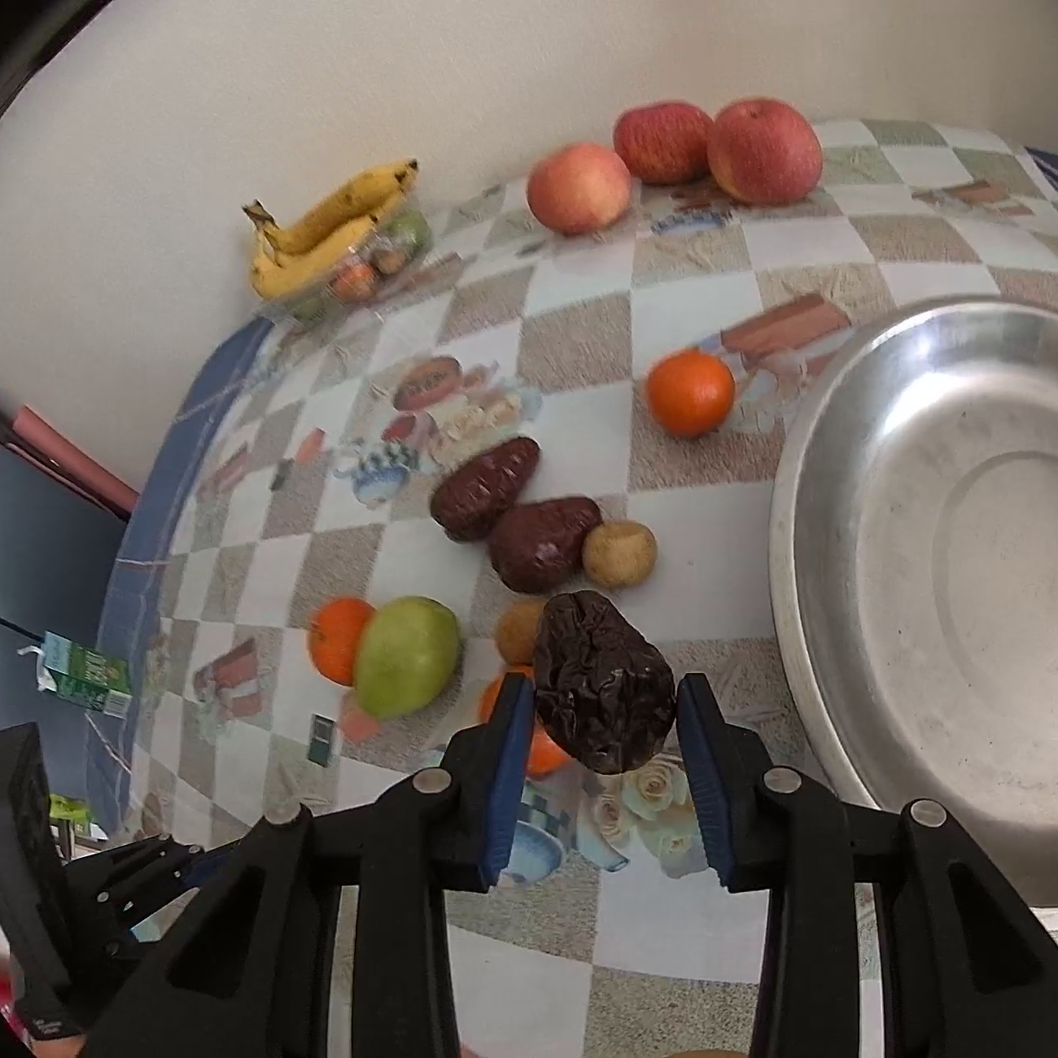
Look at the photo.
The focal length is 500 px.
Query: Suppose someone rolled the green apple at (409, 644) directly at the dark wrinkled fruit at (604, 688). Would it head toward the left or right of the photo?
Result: right
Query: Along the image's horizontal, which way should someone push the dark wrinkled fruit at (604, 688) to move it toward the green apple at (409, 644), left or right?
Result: left
